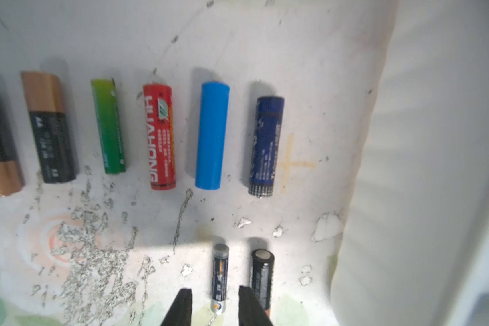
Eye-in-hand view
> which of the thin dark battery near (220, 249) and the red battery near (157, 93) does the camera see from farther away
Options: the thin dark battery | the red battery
the thin dark battery
